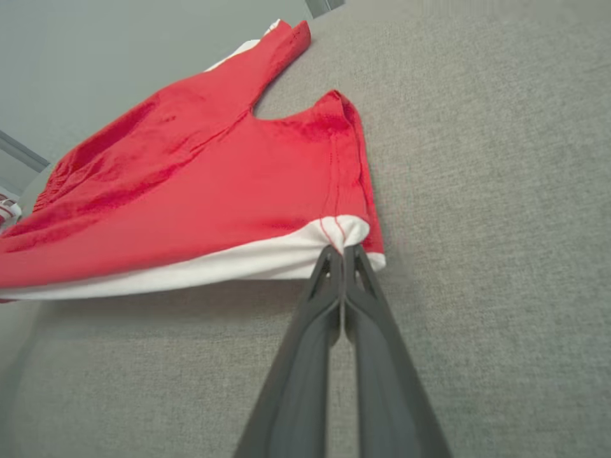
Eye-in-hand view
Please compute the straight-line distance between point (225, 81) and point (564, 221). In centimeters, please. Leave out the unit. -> 28.7
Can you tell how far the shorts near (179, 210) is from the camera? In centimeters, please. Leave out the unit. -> 21.7
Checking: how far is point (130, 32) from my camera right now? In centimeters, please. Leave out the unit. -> 66.4
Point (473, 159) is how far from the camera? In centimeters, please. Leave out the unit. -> 15.2
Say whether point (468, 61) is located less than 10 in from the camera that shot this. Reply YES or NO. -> YES
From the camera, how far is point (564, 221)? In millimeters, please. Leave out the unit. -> 120
